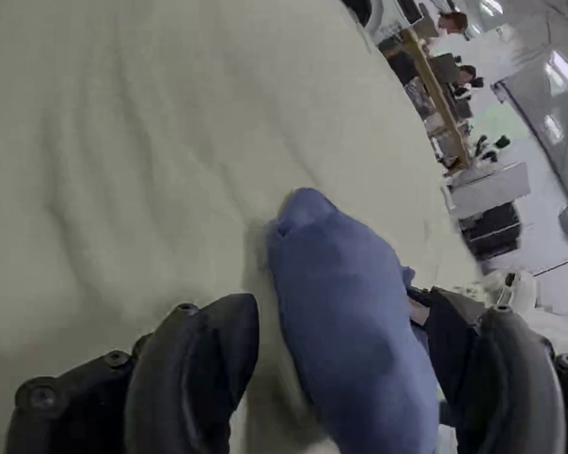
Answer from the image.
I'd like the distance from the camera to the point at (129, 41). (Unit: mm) 117 millimeters
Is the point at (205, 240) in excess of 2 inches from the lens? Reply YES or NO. YES
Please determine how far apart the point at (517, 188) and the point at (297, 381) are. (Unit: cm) 600.3 centimeters
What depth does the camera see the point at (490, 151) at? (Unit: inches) 140.5 inches
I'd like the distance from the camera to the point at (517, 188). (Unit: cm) 409.9 centimeters
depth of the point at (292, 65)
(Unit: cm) 25.9 centimeters
